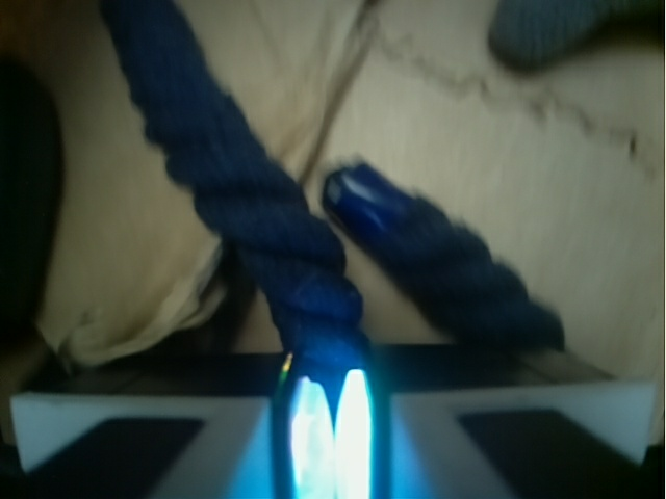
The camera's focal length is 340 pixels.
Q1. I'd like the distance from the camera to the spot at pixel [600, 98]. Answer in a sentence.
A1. In camera coordinates, the spot at pixel [600, 98] has a depth of 68 millimeters.

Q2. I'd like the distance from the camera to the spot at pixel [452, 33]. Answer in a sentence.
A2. In camera coordinates, the spot at pixel [452, 33] has a depth of 73 millimeters.

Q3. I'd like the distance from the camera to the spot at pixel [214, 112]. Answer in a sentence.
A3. In camera coordinates, the spot at pixel [214, 112] has a depth of 80 millimeters.

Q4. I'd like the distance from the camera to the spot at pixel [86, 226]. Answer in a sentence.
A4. In camera coordinates, the spot at pixel [86, 226] has a depth of 87 millimeters.

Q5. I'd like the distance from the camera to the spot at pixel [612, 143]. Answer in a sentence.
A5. In camera coordinates, the spot at pixel [612, 143] has a depth of 68 millimeters.

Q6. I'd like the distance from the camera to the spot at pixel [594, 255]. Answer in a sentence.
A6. In camera coordinates, the spot at pixel [594, 255] has a depth of 68 millimeters.

